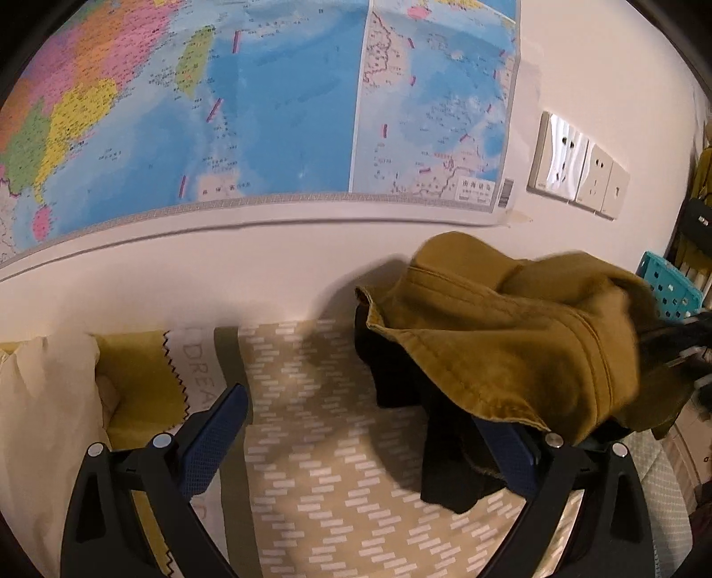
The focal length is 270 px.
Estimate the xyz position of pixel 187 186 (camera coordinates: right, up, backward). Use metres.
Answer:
(-0.118, 0.078, -0.144)

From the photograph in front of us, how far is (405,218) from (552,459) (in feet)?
0.623

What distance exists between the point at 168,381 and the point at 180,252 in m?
0.131

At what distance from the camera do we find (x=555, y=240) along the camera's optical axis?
10.38 inches

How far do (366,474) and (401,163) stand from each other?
9.09 inches

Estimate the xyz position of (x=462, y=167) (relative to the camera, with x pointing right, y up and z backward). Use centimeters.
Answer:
(8.2, 10.8, -18.8)

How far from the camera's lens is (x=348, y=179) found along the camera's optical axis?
0.176 m

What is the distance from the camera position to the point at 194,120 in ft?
0.390

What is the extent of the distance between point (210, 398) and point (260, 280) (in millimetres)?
135

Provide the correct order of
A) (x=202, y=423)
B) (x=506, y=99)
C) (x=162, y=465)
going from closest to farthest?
(x=162, y=465), (x=202, y=423), (x=506, y=99)

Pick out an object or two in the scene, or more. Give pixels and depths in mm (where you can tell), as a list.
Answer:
- mustard garment [512,338]
- patterned bed [320,443]: 184 mm
- wall map [267,102]: 128 mm

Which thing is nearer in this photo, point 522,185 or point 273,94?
point 273,94

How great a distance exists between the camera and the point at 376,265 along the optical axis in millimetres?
226

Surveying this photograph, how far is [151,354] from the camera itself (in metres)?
0.197

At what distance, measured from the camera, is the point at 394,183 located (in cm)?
18.6

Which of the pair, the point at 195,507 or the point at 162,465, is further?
the point at 195,507

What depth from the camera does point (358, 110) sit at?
14.6 cm

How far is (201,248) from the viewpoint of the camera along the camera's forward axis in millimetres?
176
